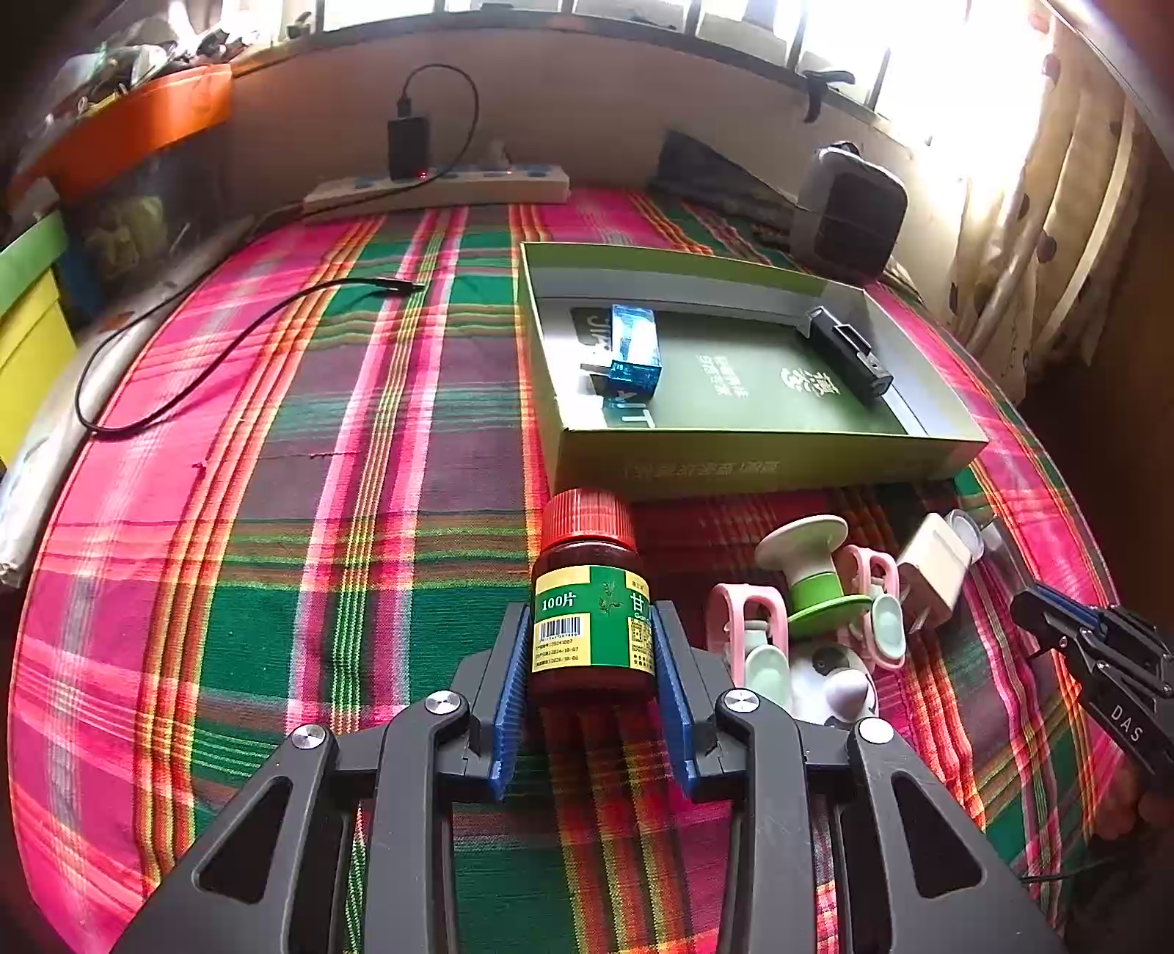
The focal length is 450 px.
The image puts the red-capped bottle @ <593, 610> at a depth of 4 inches.
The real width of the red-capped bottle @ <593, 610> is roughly 1 inch.
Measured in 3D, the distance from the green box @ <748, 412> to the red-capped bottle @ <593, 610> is 6 inches.
